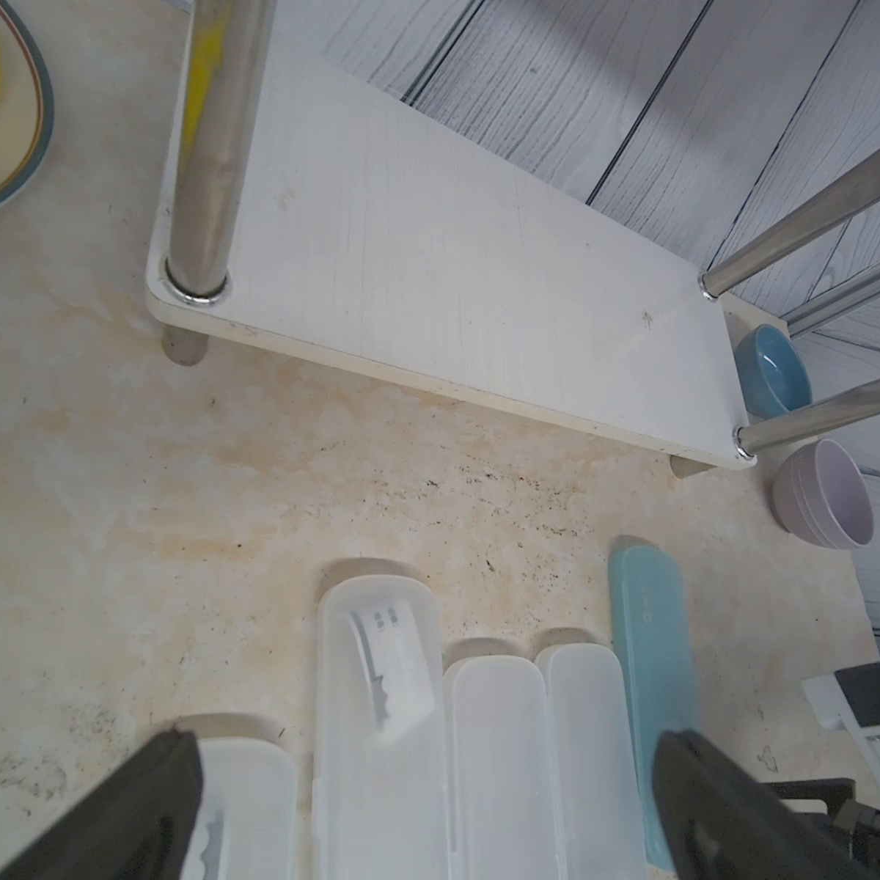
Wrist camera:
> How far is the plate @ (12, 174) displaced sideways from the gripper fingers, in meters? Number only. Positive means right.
-0.201
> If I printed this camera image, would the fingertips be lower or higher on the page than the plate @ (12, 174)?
lower
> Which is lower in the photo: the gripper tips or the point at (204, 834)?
the point at (204, 834)
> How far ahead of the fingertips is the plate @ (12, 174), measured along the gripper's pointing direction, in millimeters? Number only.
221
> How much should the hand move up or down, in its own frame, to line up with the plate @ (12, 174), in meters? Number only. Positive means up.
0.099
